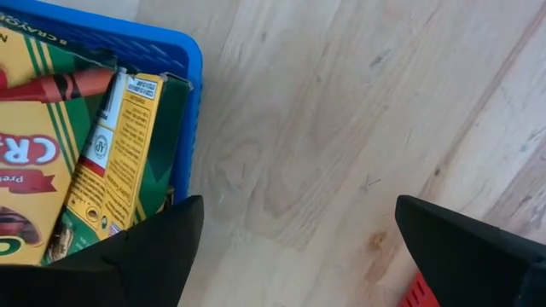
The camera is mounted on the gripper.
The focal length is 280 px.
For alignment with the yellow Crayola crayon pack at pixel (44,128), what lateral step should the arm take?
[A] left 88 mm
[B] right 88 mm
A
